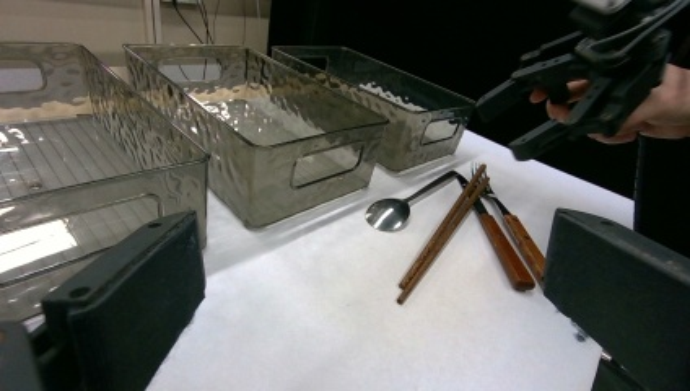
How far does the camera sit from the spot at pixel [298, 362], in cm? roughly 20.1 cm
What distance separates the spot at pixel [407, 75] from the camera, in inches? roughly 21.0 in
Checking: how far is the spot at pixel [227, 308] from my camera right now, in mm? roughly 221 mm
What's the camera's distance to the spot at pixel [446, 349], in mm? roughly 228 mm
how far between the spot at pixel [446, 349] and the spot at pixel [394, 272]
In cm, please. roughly 6.9 cm
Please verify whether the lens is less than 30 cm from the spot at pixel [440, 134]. no
